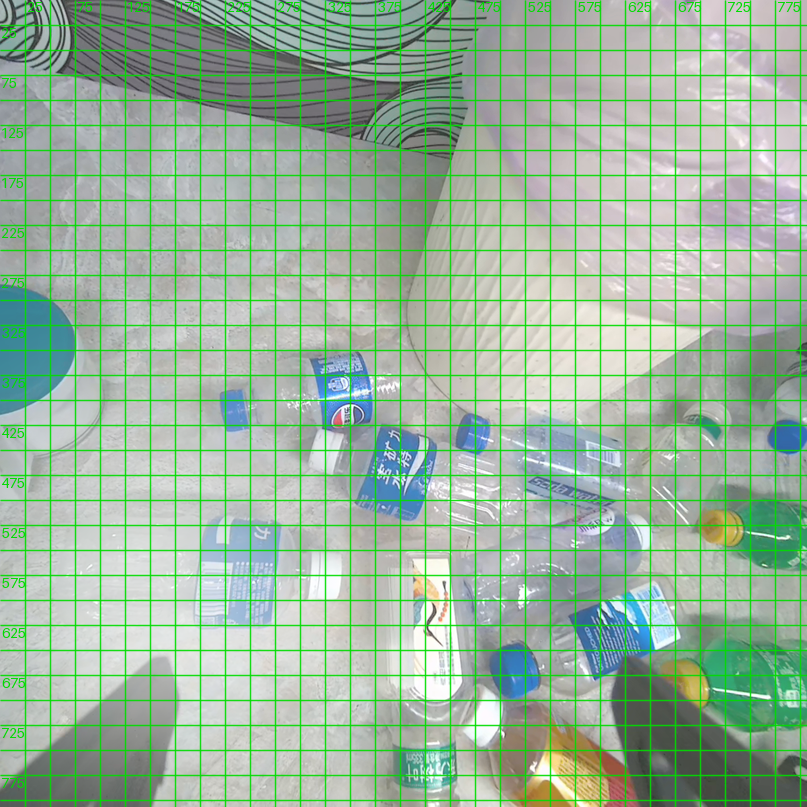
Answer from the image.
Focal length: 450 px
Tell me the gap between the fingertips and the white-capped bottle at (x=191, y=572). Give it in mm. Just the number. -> 230
